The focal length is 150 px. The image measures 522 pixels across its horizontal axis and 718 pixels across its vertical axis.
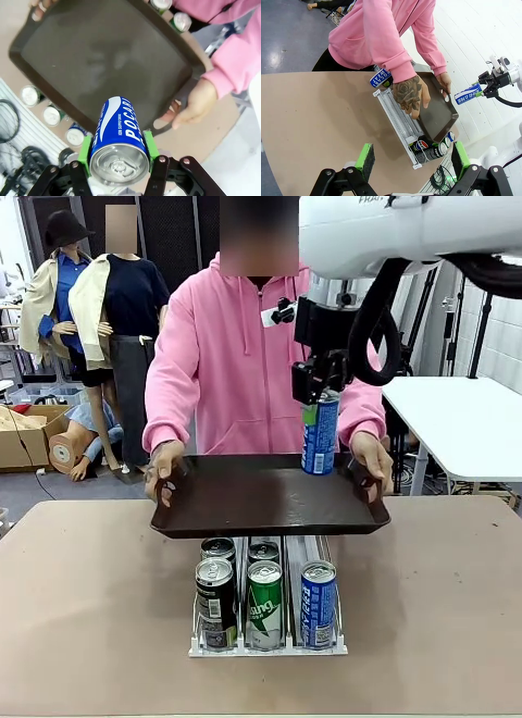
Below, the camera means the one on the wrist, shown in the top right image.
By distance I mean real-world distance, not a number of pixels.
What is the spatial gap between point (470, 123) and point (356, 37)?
189.8 cm

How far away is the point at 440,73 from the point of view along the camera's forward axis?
71.5 cm

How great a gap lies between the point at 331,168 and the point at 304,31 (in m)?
1.992

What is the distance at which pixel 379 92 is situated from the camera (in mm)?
642

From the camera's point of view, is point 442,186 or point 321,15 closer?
point 442,186

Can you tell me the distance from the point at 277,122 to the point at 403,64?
1.313ft

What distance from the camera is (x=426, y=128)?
486 millimetres

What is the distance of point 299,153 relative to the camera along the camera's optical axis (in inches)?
12.76

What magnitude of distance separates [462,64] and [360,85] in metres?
1.666

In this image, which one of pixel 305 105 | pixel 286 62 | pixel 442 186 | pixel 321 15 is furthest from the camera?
pixel 321 15

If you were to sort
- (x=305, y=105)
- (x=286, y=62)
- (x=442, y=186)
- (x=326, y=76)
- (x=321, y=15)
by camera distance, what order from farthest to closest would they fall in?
(x=321, y=15)
(x=286, y=62)
(x=442, y=186)
(x=326, y=76)
(x=305, y=105)

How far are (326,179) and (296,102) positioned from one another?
396mm

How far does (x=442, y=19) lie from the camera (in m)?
1.835

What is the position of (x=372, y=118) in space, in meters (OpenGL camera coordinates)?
(-0.074, -0.071, -0.571)

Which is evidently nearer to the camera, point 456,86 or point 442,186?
point 442,186

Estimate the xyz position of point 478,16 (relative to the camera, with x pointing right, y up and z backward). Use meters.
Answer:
(1.183, 1.121, -1.517)

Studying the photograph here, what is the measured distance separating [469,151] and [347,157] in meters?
2.059

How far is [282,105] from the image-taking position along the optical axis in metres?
0.351

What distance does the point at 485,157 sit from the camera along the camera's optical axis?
0.813 m

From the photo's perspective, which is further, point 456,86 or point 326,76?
point 456,86

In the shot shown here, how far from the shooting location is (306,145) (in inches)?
13.78

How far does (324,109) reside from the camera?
1.470 feet

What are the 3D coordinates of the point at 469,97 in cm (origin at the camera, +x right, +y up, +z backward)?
(34.2, 1.1, -58.4)
